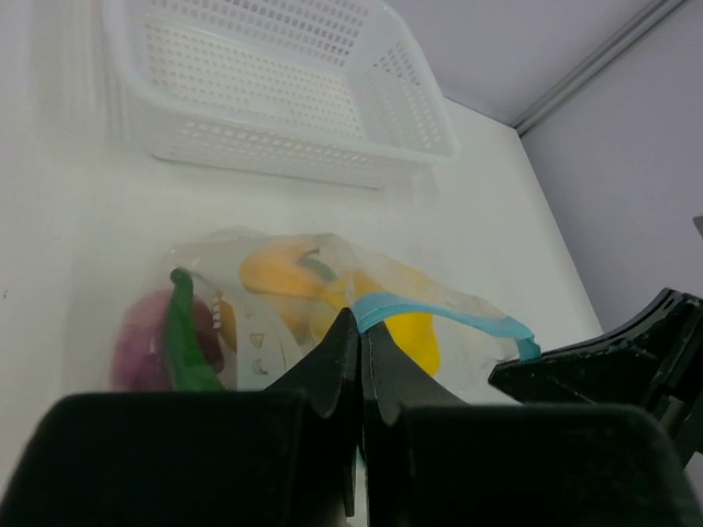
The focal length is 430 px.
The point at 587,422 appears at a camera distance of 3 centimetres.
The point at 478,271 appears at a camera distance of 57 centimetres.
The point at 369,306 appears at a camera distance of 14 centimetres.
The point at 144,127 appears at a camera distance of 34 centimetres.
The point at 404,138 appears at a camera distance of 53 centimetres.
The point at 311,143 appears at a camera distance of 38 centimetres.
The distance of the point at 122,116 from the point at 478,271 is about 44 centimetres.
The depth at the point at 122,116 is 38 centimetres.
